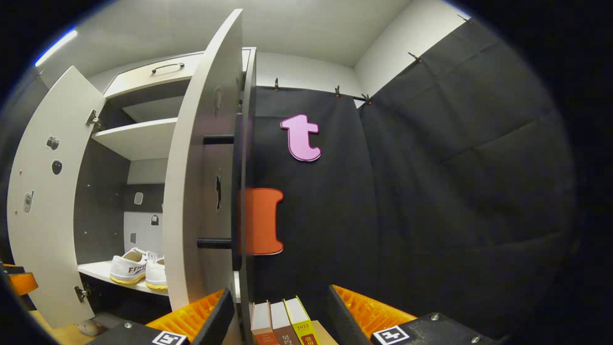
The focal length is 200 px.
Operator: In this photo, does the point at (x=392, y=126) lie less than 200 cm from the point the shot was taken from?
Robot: yes
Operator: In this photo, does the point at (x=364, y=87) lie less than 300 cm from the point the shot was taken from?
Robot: yes
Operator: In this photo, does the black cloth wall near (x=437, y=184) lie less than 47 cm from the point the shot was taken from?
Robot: no
